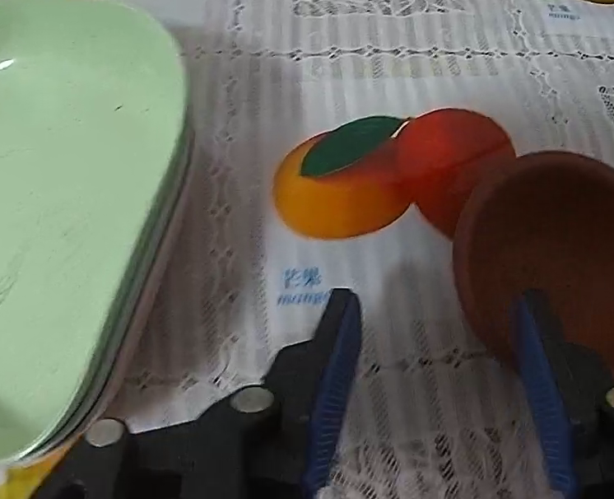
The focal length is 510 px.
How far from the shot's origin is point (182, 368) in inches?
5.82

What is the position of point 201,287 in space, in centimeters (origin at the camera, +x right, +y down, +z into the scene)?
(-3.3, 1.2, 15.6)

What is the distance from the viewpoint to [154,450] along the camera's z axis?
0.08 meters

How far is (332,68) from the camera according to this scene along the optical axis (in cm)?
18.2

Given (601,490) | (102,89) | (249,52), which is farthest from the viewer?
(249,52)

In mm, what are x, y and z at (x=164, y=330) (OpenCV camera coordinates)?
(-45, 25, 152)

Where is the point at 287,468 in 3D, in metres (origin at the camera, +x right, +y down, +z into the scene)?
(-0.005, 0.034, 0.074)

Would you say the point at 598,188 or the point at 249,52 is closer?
the point at 598,188

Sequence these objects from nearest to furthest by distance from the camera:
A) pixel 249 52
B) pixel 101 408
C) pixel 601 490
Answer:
pixel 601 490
pixel 101 408
pixel 249 52

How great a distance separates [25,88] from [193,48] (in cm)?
7.1

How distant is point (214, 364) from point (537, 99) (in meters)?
0.15

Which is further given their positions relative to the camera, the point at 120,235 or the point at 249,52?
the point at 249,52

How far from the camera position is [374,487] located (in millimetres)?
134

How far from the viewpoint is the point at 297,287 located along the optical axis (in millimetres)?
155

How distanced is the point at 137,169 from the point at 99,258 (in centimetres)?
3.0

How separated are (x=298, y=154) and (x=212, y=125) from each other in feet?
0.11

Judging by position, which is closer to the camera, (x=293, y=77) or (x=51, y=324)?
(x=51, y=324)

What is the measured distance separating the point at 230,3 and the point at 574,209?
0.16 metres

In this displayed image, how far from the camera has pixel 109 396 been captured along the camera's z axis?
122mm

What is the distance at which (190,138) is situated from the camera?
0.433 feet

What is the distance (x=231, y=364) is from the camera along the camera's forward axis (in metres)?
0.15

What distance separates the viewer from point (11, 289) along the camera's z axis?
0.474ft

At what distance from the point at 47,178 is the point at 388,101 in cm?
12.5
